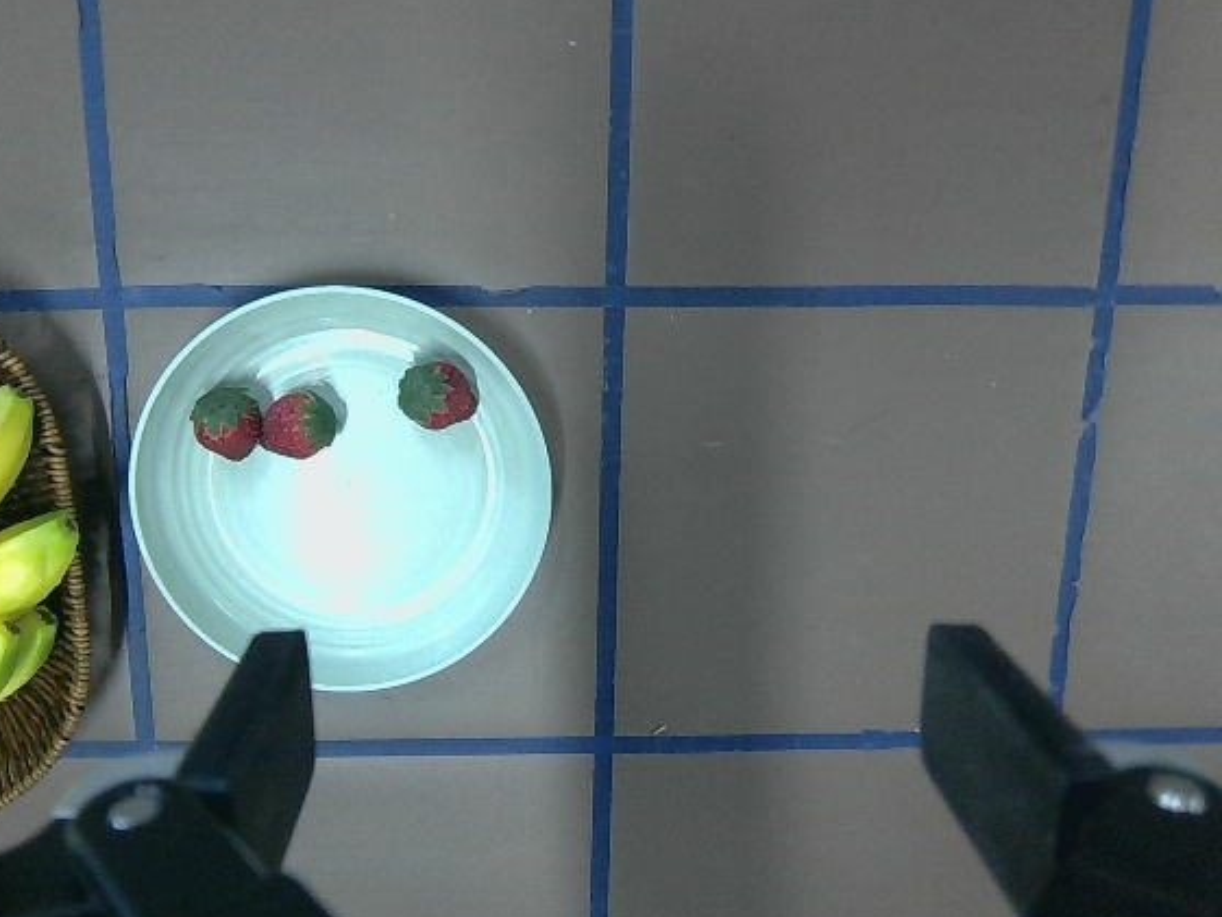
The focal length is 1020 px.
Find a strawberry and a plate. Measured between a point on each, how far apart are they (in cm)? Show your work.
Strawberry: pixel (434, 393), depth ≈ 46.2 cm
Plate: pixel (390, 545), depth ≈ 50.3 cm
Offset in the image plane ≈ 7.9 cm
Depth offset = 50.3 − 46.2 = 4.1 cm
Straight-line distance = √(offset in the image plane² + depth offset²) = √(7.9² + 4.1²) = 8.9 cm
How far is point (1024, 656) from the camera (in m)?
0.533
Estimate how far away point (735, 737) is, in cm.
54.0
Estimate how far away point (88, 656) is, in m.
0.480
